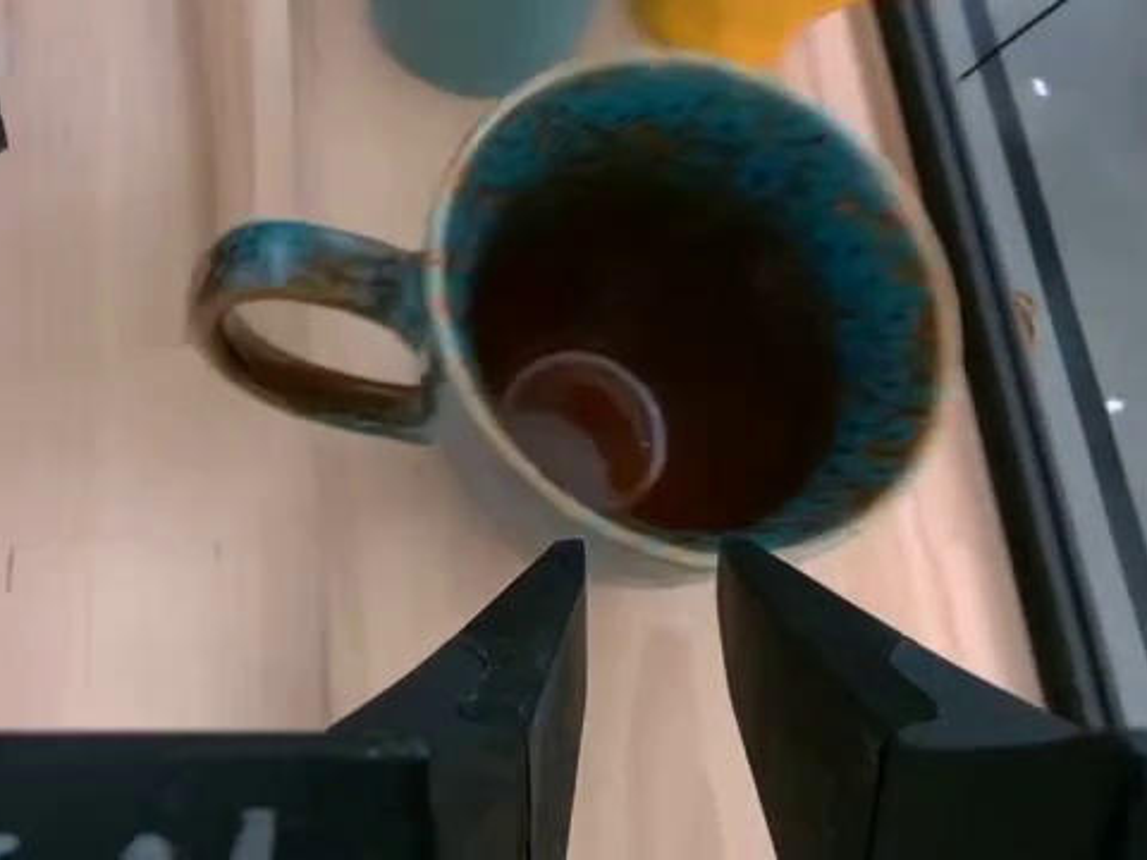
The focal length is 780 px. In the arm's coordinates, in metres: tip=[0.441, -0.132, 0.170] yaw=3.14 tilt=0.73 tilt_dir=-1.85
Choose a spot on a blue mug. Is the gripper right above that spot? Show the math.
Blue mug: pixel (474, 46)
Spot straight below the gripper: (499, 644)
Offset right in the image ≈ -0.025 m
Offset up in the image ≈ 0.182 m
Image right, in the arm's axes = (cos(yaw), sin(yaw)) = (cos(3.14), sin(3.14)) = (-1.000, 0.002)
Image up, in the arm's axes = (-sin(yaw), cos(yaw)) = (-0.002, -1.000)
Move = offset right × image right + offset up × image up = -0.025 × (-1.000, 0.002) + 0.182 × (-0.002, -1.000) = (0.025, -0.182) m
New position = tip + move = (0.441, -0.132) + (0.025, -0.182) = (0.466, -0.314) m
Distance to move = √(0.025² + (-0.182)²) = 0.184 m
Lined up (within 0.02 m)? 0.184 ≥ 0.02, so no
